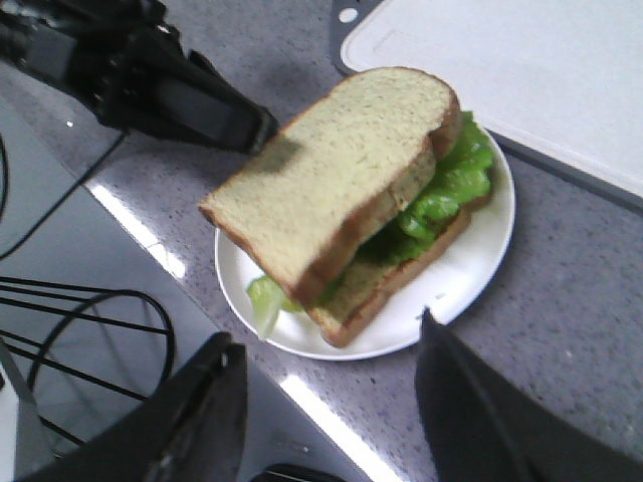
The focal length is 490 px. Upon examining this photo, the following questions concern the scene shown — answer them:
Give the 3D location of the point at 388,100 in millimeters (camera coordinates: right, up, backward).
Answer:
(40, 73, -281)

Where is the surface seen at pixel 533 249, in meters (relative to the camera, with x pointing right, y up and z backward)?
(0.118, -0.011, -0.272)

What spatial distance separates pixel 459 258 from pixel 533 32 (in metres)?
0.17

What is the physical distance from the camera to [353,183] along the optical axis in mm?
259

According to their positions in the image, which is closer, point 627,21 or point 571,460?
point 571,460

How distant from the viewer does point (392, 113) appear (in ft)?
0.90

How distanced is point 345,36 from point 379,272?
0.22 metres

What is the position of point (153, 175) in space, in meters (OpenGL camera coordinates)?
(-0.136, 0.044, -0.408)

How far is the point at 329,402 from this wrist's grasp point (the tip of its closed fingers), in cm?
16.3

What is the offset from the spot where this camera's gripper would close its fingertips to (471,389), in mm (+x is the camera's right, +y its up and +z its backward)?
(22, 5, 34)

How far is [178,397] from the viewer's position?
0.08m

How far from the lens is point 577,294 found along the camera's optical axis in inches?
9.98

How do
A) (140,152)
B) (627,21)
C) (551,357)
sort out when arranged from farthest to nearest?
(140,152) → (627,21) → (551,357)

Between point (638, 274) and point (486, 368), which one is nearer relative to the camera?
point (486, 368)

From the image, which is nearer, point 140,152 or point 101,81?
point 101,81

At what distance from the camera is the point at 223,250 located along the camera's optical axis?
32.2 centimetres

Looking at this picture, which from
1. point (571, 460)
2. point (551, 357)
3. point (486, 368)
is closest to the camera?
point (571, 460)

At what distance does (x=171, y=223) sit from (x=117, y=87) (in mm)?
136

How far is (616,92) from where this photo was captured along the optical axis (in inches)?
11.56

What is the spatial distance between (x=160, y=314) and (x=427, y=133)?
1317 millimetres

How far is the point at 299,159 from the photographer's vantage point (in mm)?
288

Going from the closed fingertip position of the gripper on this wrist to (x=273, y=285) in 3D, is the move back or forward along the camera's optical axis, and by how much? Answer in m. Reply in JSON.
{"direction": "forward", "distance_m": 0.154}

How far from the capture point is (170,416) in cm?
7.8

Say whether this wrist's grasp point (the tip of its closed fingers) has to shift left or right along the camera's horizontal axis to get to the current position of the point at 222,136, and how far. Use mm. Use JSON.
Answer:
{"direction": "left", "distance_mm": 53}

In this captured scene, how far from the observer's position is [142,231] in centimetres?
38.1

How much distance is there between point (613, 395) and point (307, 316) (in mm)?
155

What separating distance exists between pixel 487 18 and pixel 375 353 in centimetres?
26.0
